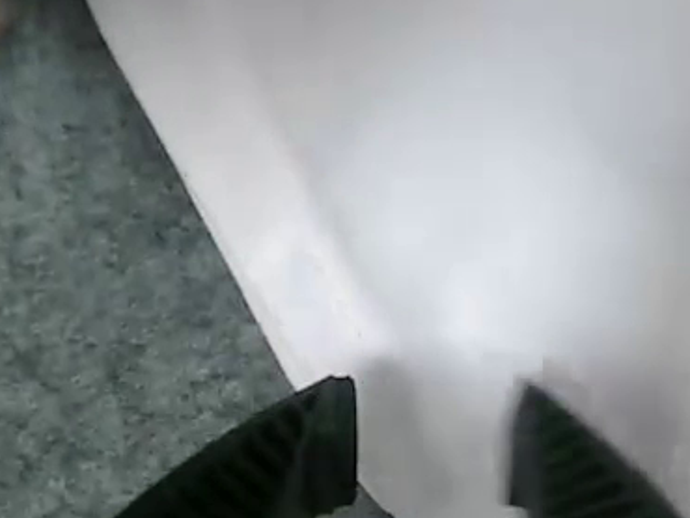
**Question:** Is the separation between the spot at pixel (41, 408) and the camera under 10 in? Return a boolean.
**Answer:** true

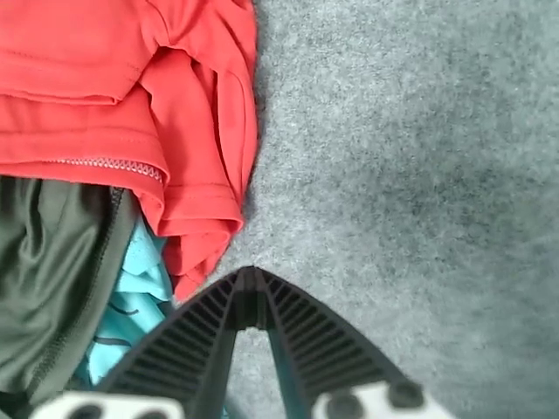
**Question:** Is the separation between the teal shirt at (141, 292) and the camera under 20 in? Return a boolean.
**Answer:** true

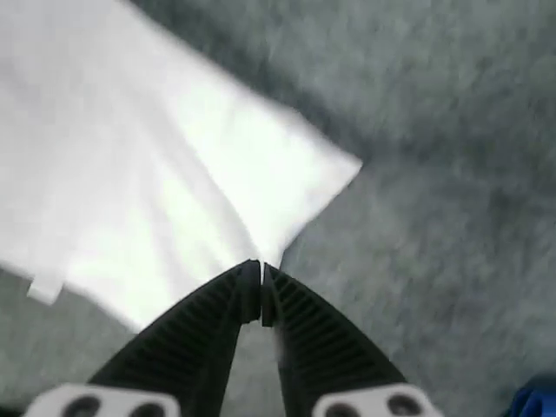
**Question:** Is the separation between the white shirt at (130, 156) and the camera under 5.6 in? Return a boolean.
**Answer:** false

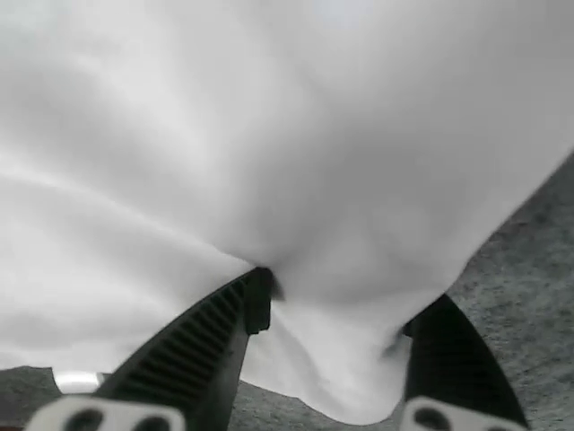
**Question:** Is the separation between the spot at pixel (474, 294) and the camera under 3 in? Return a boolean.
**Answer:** false

